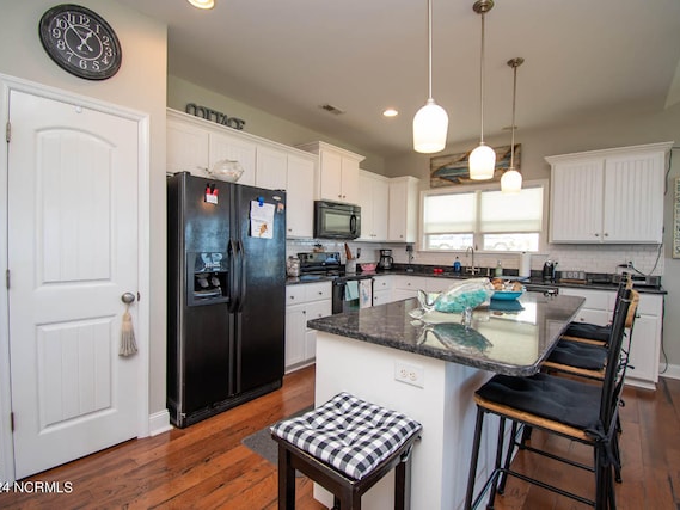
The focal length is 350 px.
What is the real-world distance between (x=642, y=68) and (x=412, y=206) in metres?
2.91

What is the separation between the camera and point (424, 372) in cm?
134

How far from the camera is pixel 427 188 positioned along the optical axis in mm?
5221

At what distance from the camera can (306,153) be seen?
12.8ft

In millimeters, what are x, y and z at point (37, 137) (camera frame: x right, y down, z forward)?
(-1612, -625, 1906)

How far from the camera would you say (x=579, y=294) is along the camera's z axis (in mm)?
3552

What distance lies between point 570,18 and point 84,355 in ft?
11.8

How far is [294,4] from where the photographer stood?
2.13 metres

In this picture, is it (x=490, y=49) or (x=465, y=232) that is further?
(x=465, y=232)

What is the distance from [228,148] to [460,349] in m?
2.68

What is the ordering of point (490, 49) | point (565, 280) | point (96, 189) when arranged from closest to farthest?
1. point (96, 189)
2. point (490, 49)
3. point (565, 280)

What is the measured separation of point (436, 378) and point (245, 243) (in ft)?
6.35

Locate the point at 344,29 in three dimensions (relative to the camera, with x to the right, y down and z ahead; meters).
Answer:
(0.04, -1.53, 2.36)

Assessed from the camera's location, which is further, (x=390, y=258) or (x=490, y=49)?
(x=390, y=258)

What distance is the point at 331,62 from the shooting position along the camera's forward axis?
110 inches

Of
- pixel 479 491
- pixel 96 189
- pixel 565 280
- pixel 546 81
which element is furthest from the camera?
pixel 565 280

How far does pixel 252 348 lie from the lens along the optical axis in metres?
2.86

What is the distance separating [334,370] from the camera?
1660mm

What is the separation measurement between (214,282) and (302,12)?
6.33ft

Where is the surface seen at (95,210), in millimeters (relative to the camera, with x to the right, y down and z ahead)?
(-1453, -262, 2113)

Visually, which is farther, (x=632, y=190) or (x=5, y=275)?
(x=632, y=190)

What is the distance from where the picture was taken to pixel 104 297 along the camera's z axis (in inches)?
85.2

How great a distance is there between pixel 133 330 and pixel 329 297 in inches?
77.6
